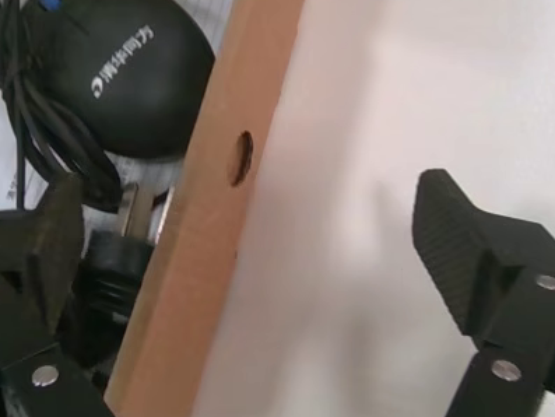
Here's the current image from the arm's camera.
What is the Euclidean distance between the spot at 318,364 and the spot at 153,143?
Options: 44 millimeters | 95 millimeters | 21 millimeters | 10 millimeters
Answer: 95 millimeters
please estimate depth for the spot at 3,238
Options: 118 millimeters | 176 millimeters | 396 millimeters | 264 millimeters
Answer: 118 millimeters
What's the camera's distance to the spot at 2,202?
Options: 107 millimeters | 164 millimeters | 253 millimeters
Answer: 253 millimeters
Can you tell how far the spot at 58,149 is from the camera?
Options: 216 millimeters | 148 millimeters
Answer: 216 millimeters
Depth reading at the spot at 318,364?
Options: 437 millimeters | 214 millimeters | 105 millimeters
Answer: 214 millimeters
Please report the distance between the lens and the spot at 90,308.
Options: 784 millimeters | 192 millimeters | 388 millimeters | 95 millimeters
Answer: 192 millimeters
